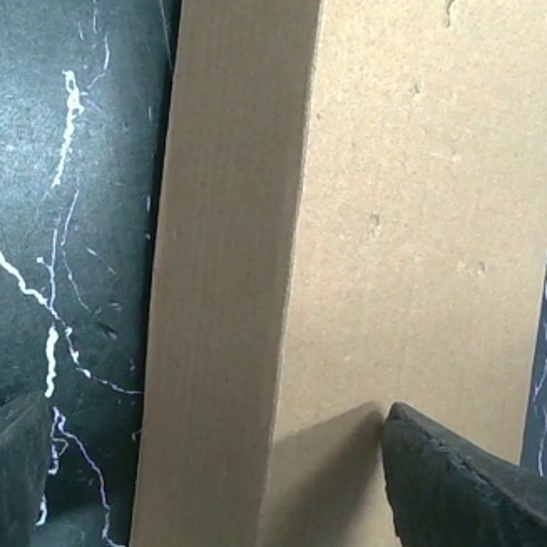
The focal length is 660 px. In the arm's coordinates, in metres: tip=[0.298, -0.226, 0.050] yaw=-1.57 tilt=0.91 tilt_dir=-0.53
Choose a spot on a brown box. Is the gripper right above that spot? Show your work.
Brown box: at (372, 82)
Spot straight below the gripper: (212, 417)
Error right in the picture ≈ 0.024 m
Error up in the picture ≈ 0.072 m
Picture right, in the arm's axes = (cos(yaw), sin(yaw)) = (cos(-1.57), sin(-1.57)) = (0.001, -1.000)
Picture up, in the arm's axes = (-sin(yaw), cos(yaw)) = (1.000, 0.001)
Move = error right · picture right + error up · picture up = 0.024 · (0.001, -1.000) + 0.072 · (1.000, 0.001) = (0.072, -0.024) m
Goal = tip + move = (0.298, -0.226) + (0.072, -0.024) = (0.370, -0.250) m
Distance to move = √(0.072² + (-0.024)²) = 0.076 m
Lined up (within 0.02 m)? 0.076 ≥ 0.02, so no
